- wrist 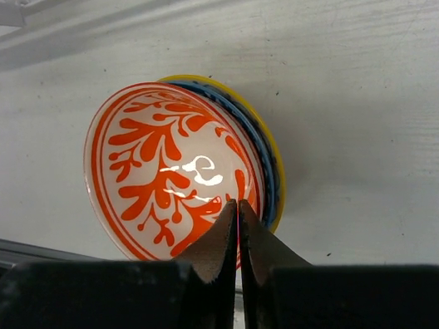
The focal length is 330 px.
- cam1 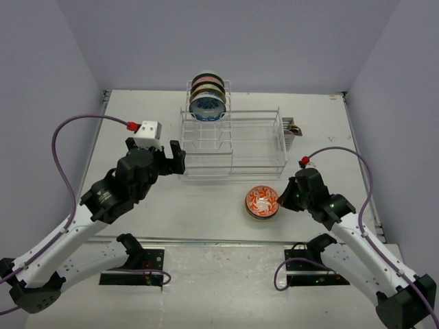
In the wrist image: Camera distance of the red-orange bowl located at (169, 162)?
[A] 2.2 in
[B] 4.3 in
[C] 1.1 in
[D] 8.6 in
D
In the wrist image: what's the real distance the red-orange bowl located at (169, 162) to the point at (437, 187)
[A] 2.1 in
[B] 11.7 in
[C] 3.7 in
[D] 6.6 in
D
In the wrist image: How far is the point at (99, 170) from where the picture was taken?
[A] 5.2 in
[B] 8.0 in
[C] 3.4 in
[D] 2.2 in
B
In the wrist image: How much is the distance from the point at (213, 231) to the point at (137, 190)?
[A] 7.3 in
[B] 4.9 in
B
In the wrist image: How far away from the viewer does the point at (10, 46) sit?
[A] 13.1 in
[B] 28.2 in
A
